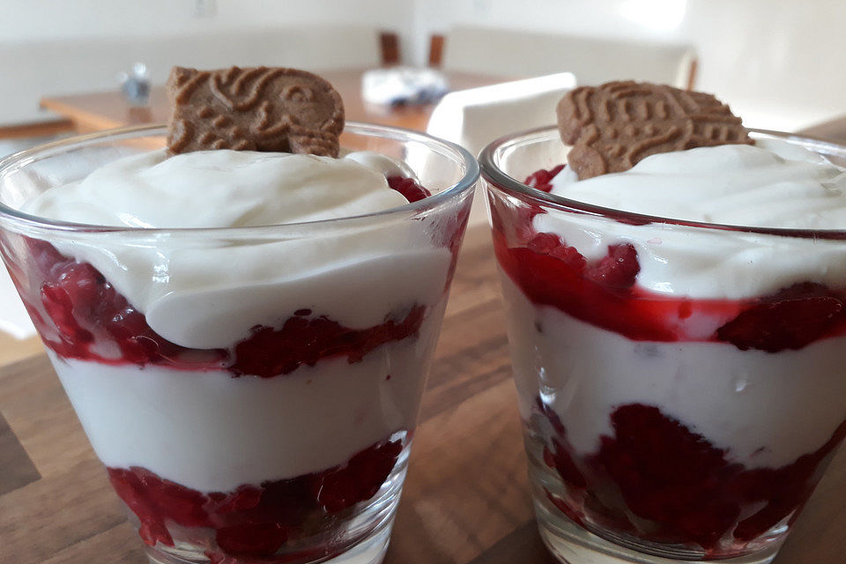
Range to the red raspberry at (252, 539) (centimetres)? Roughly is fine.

Depth: 20 centimeters.

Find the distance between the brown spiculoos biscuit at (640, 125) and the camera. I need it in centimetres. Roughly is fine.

Depth: 23 centimeters.

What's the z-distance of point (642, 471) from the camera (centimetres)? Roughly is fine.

20 centimeters.

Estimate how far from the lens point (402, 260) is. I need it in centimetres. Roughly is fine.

It's roughly 18 centimeters from the lens.

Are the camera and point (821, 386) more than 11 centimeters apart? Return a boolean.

True

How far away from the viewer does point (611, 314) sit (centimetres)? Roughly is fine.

Point (611, 314) sits about 19 centimeters away.

